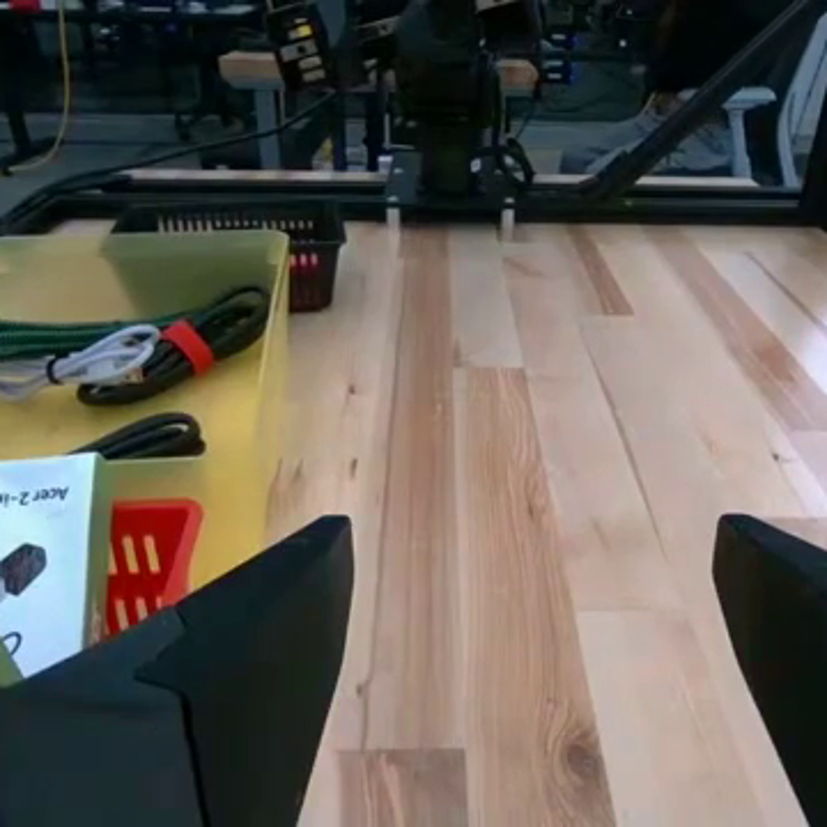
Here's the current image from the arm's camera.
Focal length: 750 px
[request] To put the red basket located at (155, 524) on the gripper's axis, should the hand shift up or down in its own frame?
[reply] down
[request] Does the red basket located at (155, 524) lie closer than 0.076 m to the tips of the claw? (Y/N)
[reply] N
